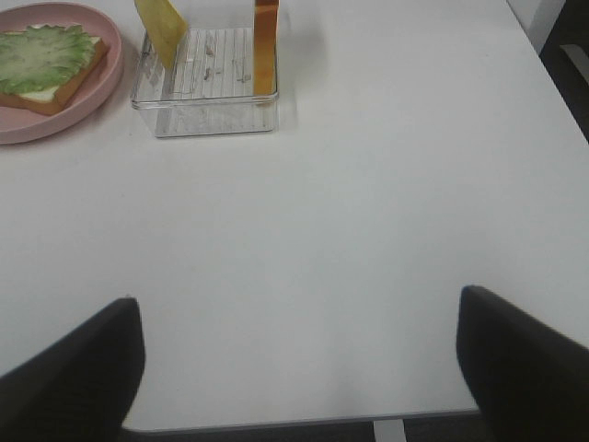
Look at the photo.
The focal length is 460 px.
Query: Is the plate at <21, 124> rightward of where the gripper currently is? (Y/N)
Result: N.
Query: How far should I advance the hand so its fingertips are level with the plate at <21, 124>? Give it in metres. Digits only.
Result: 0.353
